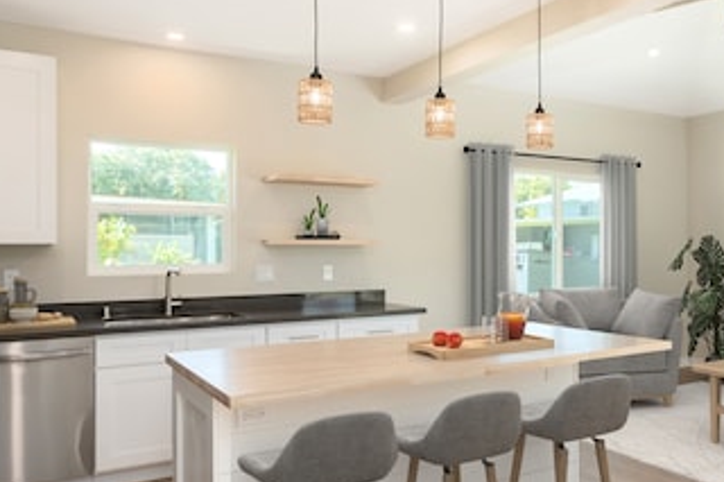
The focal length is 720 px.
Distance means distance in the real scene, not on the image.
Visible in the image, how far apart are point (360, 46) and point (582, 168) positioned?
292 cm

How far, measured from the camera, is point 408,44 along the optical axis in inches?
197

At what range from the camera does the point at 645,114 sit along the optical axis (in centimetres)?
735

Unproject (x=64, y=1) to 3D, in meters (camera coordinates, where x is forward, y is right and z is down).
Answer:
(4.38, -1.64, -1.35)

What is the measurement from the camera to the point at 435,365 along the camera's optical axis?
8.86ft

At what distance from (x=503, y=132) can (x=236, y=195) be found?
8.18ft

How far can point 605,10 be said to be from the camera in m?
3.69

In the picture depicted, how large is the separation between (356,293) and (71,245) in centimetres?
205

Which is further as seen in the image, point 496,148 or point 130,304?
point 496,148

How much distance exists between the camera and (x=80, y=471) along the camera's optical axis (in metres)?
4.32

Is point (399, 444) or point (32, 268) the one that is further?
point (32, 268)

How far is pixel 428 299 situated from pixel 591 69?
2.57 metres

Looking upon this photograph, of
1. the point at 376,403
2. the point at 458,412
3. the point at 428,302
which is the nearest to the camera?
the point at 458,412

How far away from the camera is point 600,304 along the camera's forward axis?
6.40 m

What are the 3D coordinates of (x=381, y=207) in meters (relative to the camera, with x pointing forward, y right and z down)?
(5.92, 0.18, -0.27)

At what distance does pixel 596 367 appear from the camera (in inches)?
225

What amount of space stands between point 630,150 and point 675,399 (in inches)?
104

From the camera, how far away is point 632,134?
285 inches

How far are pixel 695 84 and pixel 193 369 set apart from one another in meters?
6.08

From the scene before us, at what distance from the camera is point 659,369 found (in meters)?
5.70

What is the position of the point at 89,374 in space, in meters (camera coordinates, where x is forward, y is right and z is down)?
(4.32, -1.51, 0.76)

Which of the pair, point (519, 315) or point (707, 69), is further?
point (707, 69)

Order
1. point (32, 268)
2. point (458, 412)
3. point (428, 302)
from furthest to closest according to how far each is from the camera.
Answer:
point (428, 302)
point (32, 268)
point (458, 412)
